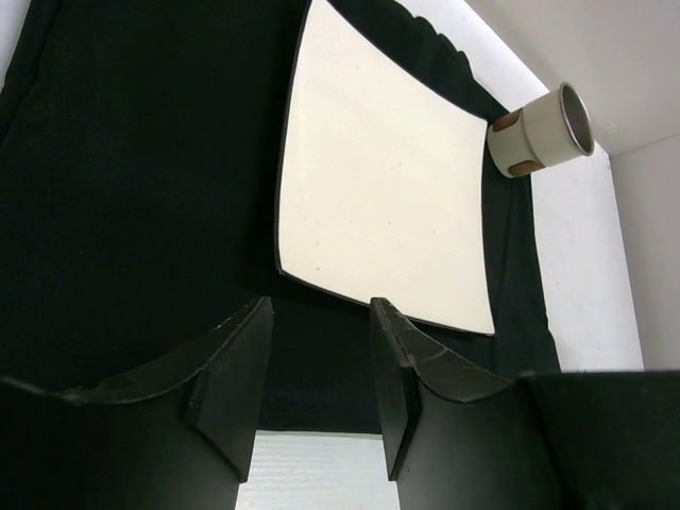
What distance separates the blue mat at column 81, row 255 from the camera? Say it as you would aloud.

Not in frame

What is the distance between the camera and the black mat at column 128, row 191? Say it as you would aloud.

Twenty centimetres

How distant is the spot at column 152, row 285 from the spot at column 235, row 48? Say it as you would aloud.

Sixteen centimetres

